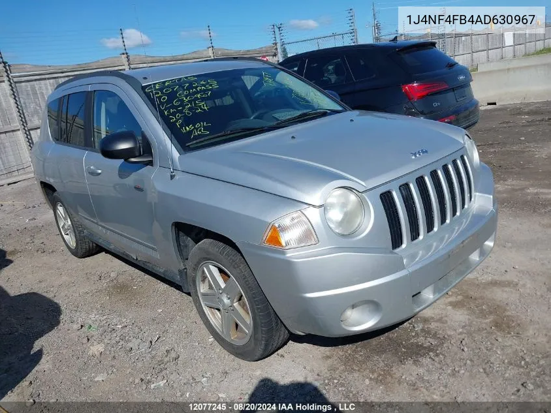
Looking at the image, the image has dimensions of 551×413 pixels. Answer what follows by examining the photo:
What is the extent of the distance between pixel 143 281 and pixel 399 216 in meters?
2.93

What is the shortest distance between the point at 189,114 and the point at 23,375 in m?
2.20

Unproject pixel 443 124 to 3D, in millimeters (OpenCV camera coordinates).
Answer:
(1251, -612, 3569)

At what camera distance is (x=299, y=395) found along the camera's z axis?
2799 mm

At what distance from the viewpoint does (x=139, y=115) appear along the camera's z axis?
349 cm

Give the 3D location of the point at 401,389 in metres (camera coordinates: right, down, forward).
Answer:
(0.71, 1.03, 2.70)

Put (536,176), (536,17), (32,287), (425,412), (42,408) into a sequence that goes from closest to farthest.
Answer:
(425,412) < (42,408) < (32,287) < (536,176) < (536,17)

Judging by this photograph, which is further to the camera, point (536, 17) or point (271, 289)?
point (536, 17)

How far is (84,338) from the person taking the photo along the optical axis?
380 centimetres

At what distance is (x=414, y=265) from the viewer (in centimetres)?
262

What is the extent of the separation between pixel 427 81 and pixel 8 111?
9198 mm

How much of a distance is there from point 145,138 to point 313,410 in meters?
2.12

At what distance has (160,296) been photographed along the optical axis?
4.31 m

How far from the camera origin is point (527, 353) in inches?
112

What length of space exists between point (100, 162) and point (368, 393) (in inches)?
108

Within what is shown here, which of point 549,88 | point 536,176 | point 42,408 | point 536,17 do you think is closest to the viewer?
point 42,408

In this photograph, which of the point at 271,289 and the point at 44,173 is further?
the point at 44,173

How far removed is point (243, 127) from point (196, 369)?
67.8 inches

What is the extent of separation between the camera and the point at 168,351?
3.44 m

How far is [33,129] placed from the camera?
11.2 metres

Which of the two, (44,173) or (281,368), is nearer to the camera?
(281,368)

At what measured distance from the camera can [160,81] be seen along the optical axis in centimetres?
376

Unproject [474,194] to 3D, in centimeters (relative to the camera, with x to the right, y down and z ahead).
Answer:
(136, -9, 329)
